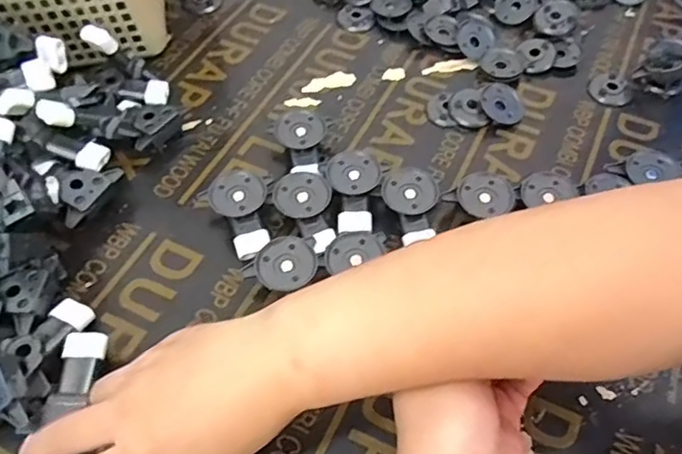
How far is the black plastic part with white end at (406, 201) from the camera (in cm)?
44.0
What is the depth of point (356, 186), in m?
0.432
